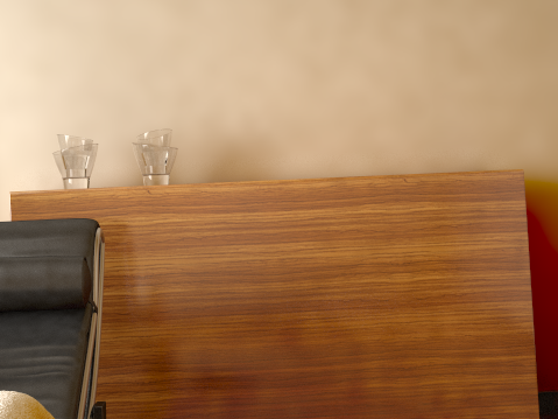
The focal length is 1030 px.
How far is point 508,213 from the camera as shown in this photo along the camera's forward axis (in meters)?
3.39

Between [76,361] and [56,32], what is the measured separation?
167 centimetres

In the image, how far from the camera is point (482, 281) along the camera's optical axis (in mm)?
3378

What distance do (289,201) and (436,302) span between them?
0.58 metres

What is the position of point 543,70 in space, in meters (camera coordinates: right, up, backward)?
(1.00, 0.52, -3.85)

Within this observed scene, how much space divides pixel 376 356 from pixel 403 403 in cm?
17

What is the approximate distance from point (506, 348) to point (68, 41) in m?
1.88

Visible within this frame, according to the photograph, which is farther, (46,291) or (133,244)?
(133,244)

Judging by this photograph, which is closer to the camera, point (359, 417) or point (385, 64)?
point (359, 417)

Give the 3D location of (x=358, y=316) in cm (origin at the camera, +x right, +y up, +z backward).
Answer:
(26, -34, -335)

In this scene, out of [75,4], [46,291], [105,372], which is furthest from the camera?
[75,4]

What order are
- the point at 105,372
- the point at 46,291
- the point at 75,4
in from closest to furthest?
1. the point at 46,291
2. the point at 105,372
3. the point at 75,4

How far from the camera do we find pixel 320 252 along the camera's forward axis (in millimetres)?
3348

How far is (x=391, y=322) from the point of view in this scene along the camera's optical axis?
3.36 m

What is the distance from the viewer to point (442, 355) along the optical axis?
3.37 metres

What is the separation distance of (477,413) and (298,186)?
932 mm

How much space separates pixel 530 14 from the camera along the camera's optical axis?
12.6 feet

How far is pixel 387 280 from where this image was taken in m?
3.36

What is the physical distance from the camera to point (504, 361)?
3379 mm

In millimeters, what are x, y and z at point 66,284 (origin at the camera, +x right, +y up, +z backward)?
(-521, -182, -2543)

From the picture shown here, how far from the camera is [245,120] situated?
3.78m

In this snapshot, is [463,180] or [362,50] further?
[362,50]

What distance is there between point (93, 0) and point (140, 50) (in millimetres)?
253
